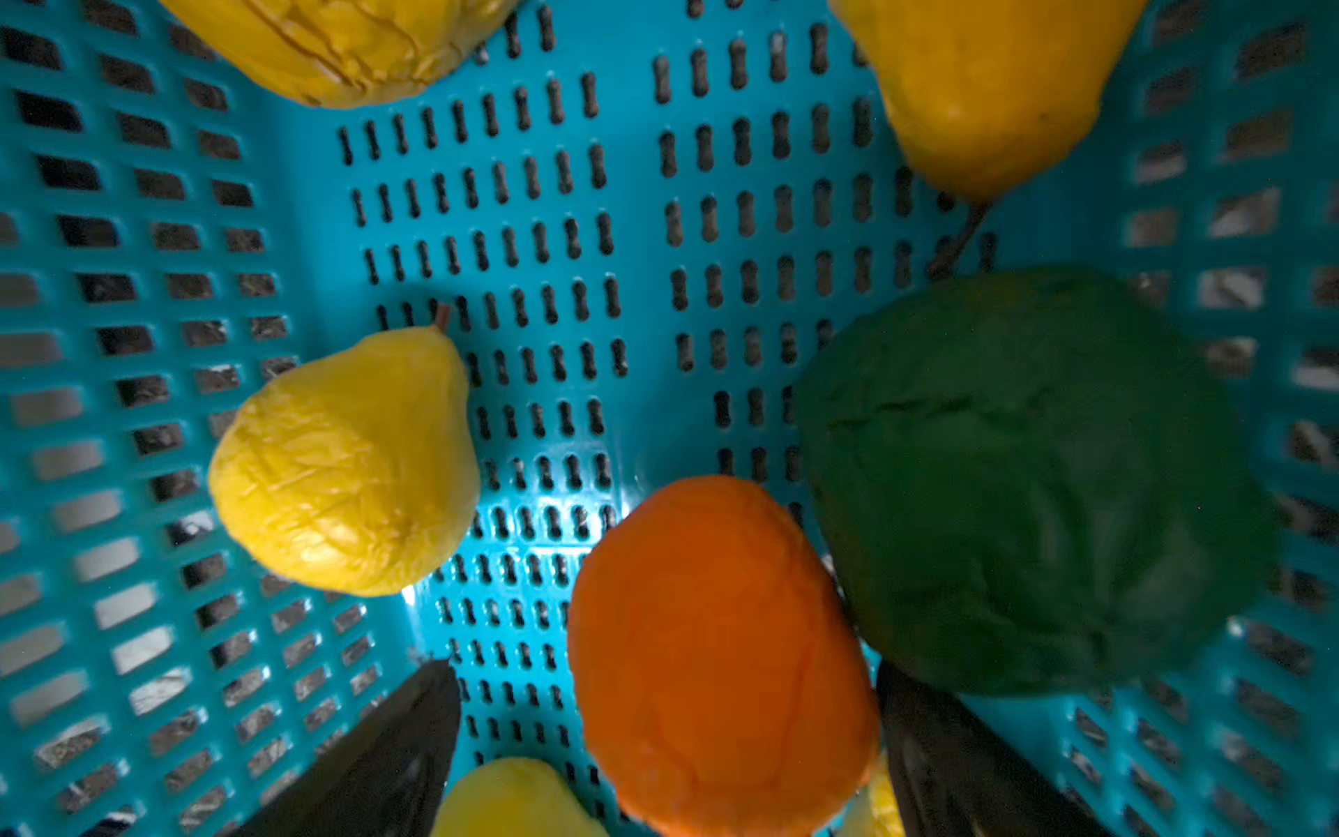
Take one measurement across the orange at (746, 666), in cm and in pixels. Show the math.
Actual size ≈ 5.4 cm
Edge pixels: (577, 699), (859, 645)
Size in the image = sqrt((859 - 577)^2 + (699 - 645)^2) = 287 px
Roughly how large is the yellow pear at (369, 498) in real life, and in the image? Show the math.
Actual size ≈ 5.4 cm
Edge pixels: (311, 362), (408, 587)
Size in the image = sqrt((408 - 311)^2 + (587 - 362)^2) = 245 px
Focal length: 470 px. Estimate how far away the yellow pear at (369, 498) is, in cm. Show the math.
Distance = focal length * actual size / size in the image = 470 * 5.4 / 245 = 10.4 cm
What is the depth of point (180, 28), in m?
0.111
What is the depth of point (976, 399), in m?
0.061
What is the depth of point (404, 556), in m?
0.106
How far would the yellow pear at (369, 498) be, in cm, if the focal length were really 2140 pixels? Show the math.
Distance = focal length * actual size / size in the image = 2140 * 5.4 / 245 = 47.2 cm
